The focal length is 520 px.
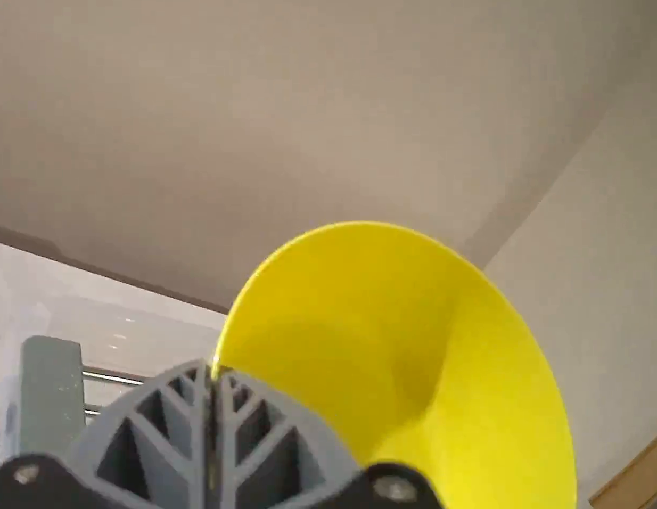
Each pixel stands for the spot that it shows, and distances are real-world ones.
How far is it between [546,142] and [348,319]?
1211mm

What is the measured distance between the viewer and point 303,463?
9.5cm

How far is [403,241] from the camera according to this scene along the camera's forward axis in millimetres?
188

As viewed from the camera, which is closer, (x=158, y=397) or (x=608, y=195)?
(x=158, y=397)

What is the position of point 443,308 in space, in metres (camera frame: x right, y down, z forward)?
(0.043, 0.020, 0.202)

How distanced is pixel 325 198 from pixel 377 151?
0.14 meters

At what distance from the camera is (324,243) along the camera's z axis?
175 mm

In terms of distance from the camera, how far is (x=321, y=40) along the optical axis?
3.012 ft

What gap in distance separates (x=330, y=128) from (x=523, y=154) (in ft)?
1.65

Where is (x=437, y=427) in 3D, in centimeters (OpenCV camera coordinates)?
(4.3, 6.6, 20.8)

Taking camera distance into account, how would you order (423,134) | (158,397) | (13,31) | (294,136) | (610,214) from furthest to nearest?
(610,214) > (423,134) > (294,136) > (13,31) > (158,397)

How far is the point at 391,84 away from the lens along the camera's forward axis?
102.5cm

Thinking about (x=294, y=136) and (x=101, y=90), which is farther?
(x=294, y=136)

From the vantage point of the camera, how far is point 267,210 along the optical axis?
1.08m

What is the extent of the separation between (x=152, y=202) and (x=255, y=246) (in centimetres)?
25.5

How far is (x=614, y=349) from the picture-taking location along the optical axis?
114.4cm

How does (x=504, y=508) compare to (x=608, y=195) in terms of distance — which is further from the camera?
(x=608, y=195)

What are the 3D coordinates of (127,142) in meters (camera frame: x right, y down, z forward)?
(-0.354, -0.203, 0.884)

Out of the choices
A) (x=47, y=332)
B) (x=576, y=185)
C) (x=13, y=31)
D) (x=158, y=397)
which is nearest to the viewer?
(x=158, y=397)

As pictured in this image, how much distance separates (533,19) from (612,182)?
0.42 meters

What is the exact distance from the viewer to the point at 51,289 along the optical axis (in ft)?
2.08

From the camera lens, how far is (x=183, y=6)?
792mm

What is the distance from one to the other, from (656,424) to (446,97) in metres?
0.78
